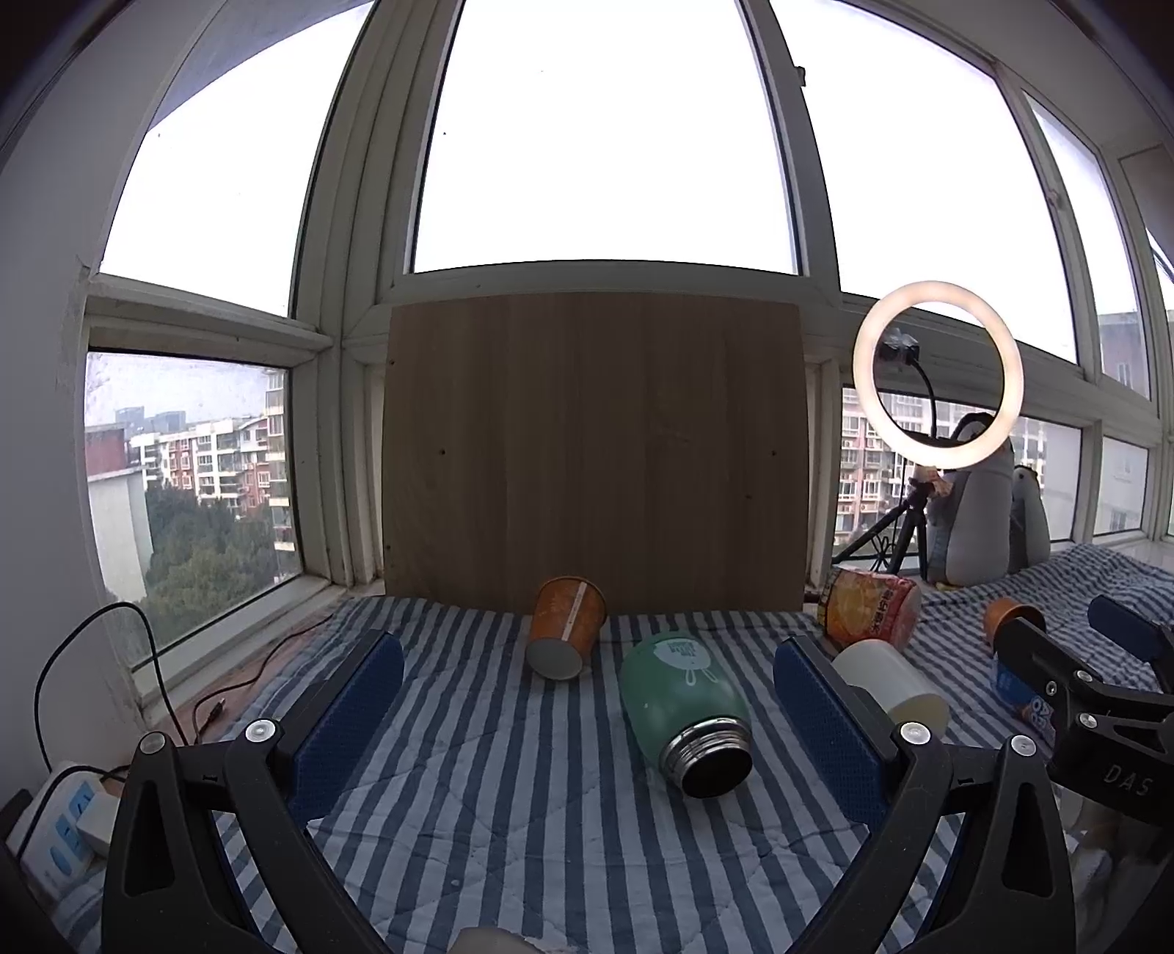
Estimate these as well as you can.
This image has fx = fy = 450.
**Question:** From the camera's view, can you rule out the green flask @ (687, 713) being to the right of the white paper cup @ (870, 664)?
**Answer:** Yes.

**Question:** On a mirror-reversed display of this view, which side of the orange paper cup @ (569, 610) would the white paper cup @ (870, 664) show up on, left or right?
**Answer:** Left.

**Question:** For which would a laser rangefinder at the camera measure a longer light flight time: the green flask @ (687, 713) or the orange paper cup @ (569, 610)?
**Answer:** The orange paper cup.

